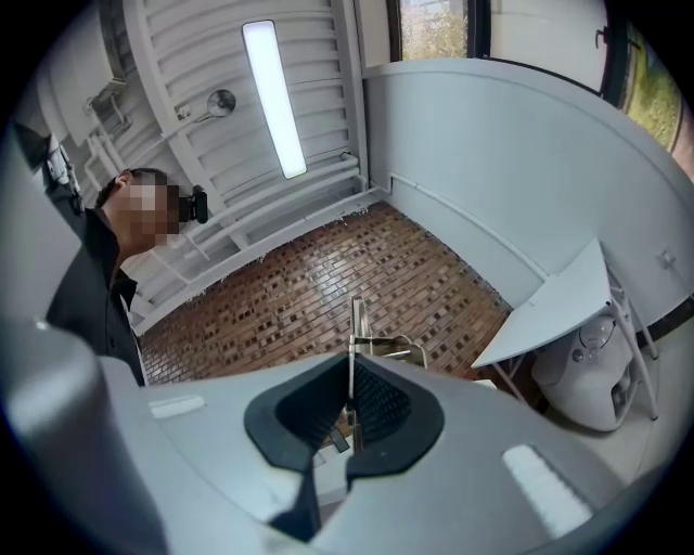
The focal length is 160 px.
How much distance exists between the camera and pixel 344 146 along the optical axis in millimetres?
1609

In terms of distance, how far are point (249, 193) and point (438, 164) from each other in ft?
5.800

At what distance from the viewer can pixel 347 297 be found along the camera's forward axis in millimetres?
1181

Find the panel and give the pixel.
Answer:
(355, 321)

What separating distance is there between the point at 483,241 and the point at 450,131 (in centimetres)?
79.4

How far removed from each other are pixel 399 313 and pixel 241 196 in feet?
6.084

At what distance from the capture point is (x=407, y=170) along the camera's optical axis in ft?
4.303

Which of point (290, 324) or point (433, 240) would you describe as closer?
point (290, 324)

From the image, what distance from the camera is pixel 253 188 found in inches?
56.77

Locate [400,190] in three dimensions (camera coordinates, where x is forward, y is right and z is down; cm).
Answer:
(152.5, 50.8, -82.6)

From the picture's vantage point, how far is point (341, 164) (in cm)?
148.3

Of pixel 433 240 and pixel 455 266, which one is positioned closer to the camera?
pixel 455 266

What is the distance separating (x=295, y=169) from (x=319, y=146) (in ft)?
2.040

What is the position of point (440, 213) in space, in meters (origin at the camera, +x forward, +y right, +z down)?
(1.238, 0.761, -0.494)

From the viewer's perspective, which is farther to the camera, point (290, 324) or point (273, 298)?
point (273, 298)

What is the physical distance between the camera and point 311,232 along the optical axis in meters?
1.643

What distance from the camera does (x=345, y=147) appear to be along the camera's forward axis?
1.621 meters

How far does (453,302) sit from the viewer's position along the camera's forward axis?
3.466 feet
